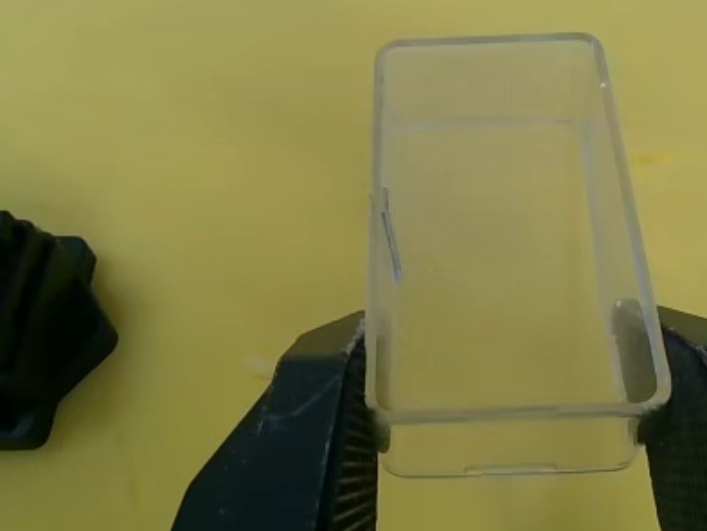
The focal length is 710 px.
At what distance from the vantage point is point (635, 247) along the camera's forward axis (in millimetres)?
89

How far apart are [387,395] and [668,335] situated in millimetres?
34

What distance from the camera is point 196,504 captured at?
6.3 cm

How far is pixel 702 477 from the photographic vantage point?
67 mm

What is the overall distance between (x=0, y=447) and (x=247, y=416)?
109 millimetres

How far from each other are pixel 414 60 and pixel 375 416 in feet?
0.207

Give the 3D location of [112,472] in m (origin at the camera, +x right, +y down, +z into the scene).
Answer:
(-0.050, 0.044, 0.154)

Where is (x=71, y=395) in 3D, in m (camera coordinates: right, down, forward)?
(-0.063, 0.029, 0.166)

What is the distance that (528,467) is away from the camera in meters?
0.089

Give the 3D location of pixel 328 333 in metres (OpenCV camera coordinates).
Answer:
(-0.003, 0.008, 0.086)

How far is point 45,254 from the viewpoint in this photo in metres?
0.161

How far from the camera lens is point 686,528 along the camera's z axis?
73mm

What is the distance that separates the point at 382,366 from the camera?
8.5cm

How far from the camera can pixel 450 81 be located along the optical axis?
119 millimetres

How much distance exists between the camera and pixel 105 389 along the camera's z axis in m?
0.166
